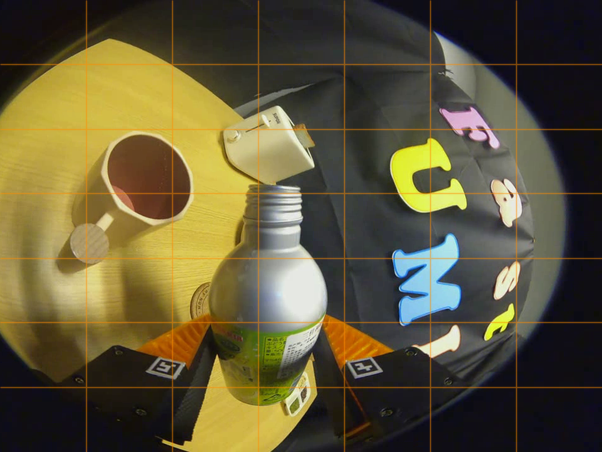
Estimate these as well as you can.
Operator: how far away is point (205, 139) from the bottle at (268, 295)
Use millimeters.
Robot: 377 millimeters
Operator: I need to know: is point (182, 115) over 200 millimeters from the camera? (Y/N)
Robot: Y
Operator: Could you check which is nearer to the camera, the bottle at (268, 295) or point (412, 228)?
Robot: The bottle at (268, 295)
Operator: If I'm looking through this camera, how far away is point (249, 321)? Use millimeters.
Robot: 77 millimeters
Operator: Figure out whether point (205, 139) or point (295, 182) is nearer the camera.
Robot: Point (205, 139)
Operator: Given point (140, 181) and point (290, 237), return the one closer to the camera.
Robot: Point (290, 237)
